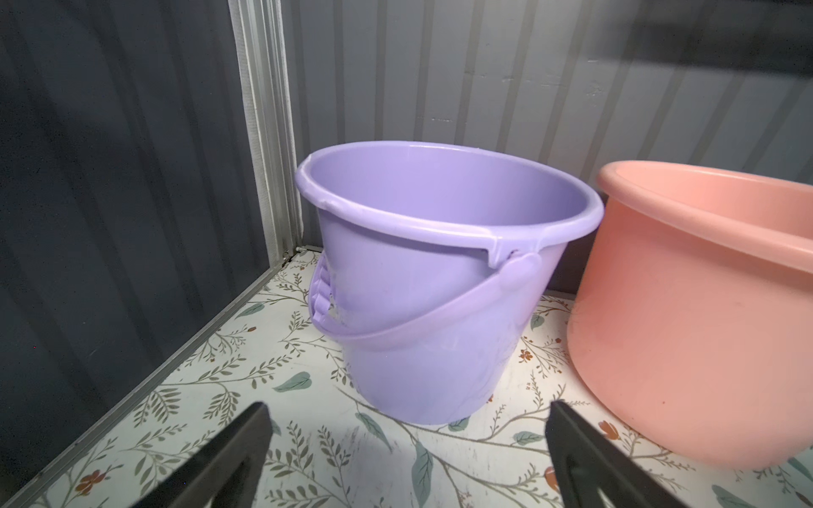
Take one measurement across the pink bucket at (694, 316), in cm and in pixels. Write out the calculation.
Physical size ≈ 24.3 cm
Edges: (690, 166), (690, 457)
Size in the image = 457 − 166 = 291 px
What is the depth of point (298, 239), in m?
0.499
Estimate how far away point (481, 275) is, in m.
0.134
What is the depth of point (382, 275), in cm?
15.1
